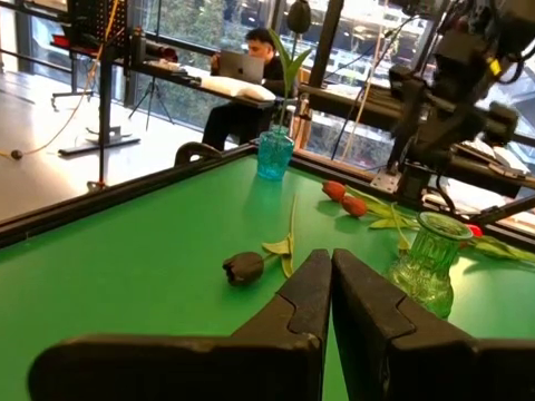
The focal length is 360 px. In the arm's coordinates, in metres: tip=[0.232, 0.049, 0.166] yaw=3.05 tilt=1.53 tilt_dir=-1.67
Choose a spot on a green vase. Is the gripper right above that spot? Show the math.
Green vase: pixel (418, 274)
Spot straight below the gripper: below the picture
Error right in the picture ≈ 0.135 m
Error up in the picture ≈ 0.197 m
Picture right, in the arm's axes = (cos(yaw), sin(yaw)) = (cos(3.05), sin(3.05)) = (-0.996, 0.091)
Picture up, in the arm's axes = (-sin(yaw), cos(yaw)) = (-0.091, -0.996)
Move = error right · picture right + error up · picture up = 0.135 · (-0.996, 0.091) + 0.197 · (-0.091, -0.996) = (-0.152, -0.184) m
New position = tip + move = (0.232, 0.049) + (-0.152, -0.184) = (0.080, -0.135) m
Length of the move = √((-0.152)² + (-0.184)²) = 0.239 m
Lined up (within 0.02 m)? 0.239 ≥ 0.02, so no
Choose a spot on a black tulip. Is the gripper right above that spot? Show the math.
Black tulip: pixel (244, 265)
Spot straight below the gripper: below the picture
Error right in the picture ≈ -0.027 m
Error up in the picture ≈ 0.243 m
Picture right, in the arm's axes = (cos(yaw), sin(yaw)) = (cos(3.05), sin(3.05)) = (-0.996, 0.091)
Picture up, in the arm's axes = (-sin(yaw), cos(yaw)) = (-0.091, -0.996)
Move = error right · picture right + error up · picture up = -0.027 · (-0.996, 0.091) + 0.243 · (-0.091, -0.996) = (0.005, -0.244) m
New position = tip + move = (0.232, 0.049) + (0.005, -0.244) = (0.237, -0.195) m
Length of the move = √(0.005² + (-0.244)²) = 0.244 m
Lined up (within 0.02 m)? 0.244 ≥ 0.02, so no
